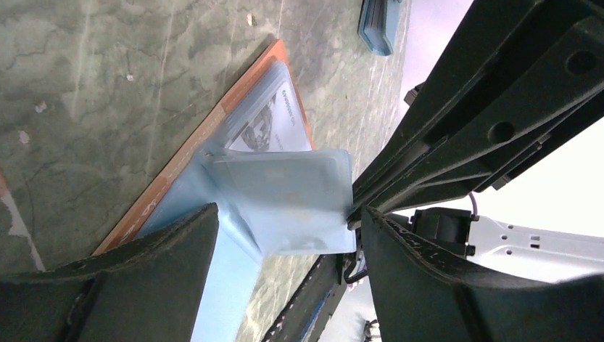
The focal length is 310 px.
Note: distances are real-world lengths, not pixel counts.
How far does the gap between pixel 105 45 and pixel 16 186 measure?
4.8 centimetres

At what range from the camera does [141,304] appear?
79 millimetres

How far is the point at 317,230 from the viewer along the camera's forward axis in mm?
170

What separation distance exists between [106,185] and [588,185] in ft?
2.42

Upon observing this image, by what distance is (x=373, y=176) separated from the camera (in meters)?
0.15

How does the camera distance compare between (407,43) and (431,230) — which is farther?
(407,43)

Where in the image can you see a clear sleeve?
(283, 194)

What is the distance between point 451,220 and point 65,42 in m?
0.42

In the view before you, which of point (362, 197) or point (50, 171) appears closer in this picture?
point (50, 171)

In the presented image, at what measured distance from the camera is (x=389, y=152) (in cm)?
15.0

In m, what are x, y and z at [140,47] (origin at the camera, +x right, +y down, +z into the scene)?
(-0.056, -0.043, 0.108)

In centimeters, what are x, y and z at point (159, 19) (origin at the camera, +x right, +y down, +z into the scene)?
(-5.2, -5.4, 11.2)

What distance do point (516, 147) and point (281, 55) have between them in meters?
0.13

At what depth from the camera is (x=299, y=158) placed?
0.14 m

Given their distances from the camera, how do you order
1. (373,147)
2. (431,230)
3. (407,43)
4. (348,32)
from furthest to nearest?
1. (407,43)
2. (373,147)
3. (431,230)
4. (348,32)

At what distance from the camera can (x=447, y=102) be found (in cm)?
13.9

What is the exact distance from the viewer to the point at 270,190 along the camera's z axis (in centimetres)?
15.1

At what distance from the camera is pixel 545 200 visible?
1.970ft
